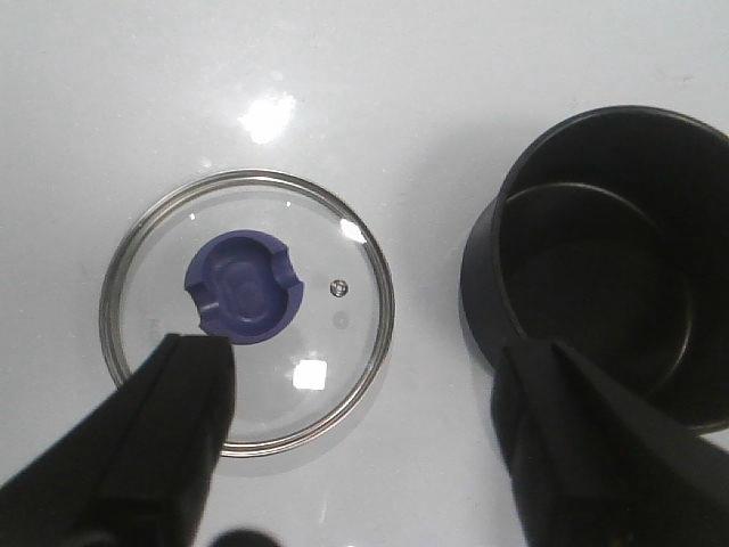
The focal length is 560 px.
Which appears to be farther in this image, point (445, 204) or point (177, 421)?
point (445, 204)

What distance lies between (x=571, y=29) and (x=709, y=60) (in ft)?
0.361

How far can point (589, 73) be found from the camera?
1.364 feet

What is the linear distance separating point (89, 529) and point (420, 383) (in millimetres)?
287

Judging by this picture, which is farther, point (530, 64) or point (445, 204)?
point (530, 64)

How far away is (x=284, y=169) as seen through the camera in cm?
37.2

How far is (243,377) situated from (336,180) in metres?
0.139

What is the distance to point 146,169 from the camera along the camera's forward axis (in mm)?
361

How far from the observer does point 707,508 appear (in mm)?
64

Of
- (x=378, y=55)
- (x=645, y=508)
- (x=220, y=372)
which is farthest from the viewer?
(x=378, y=55)

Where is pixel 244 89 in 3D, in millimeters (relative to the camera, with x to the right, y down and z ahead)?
(-83, -109, 384)

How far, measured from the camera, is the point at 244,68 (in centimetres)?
38.8

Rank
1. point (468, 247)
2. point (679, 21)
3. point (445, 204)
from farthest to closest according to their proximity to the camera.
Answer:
point (679, 21)
point (445, 204)
point (468, 247)

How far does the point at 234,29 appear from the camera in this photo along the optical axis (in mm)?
396

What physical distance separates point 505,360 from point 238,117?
0.314 m

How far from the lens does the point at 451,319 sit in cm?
35.4

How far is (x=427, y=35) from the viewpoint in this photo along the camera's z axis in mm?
411

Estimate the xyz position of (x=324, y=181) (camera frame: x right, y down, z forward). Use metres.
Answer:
(-0.028, -0.044, 0.373)

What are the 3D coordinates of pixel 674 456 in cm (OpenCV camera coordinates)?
(4.0, 2.7, 7.2)

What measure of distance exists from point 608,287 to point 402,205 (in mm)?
145

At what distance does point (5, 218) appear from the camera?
34.3 cm

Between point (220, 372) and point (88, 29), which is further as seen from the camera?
point (88, 29)

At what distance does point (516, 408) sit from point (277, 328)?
0.201m
